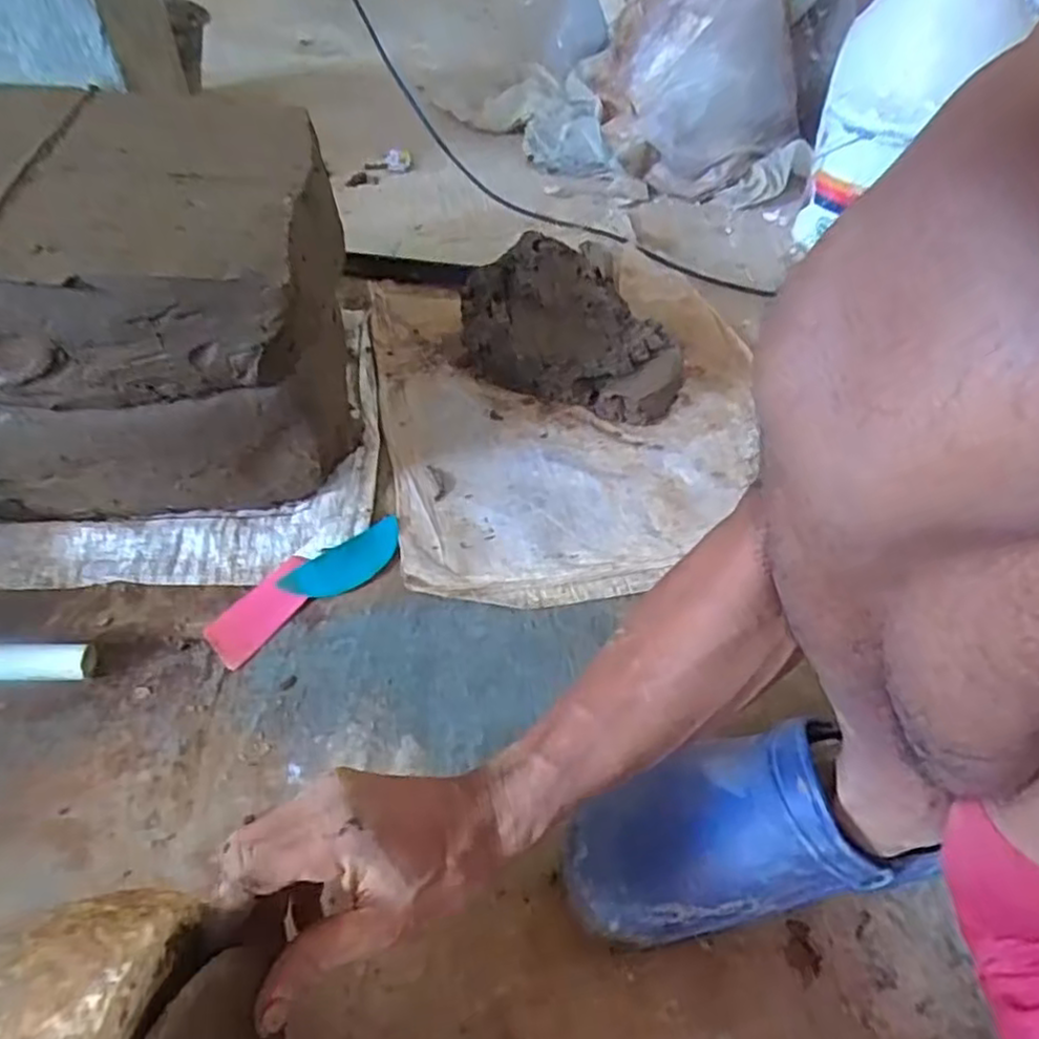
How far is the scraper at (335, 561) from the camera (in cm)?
61.8
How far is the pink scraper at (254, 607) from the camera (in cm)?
58.5
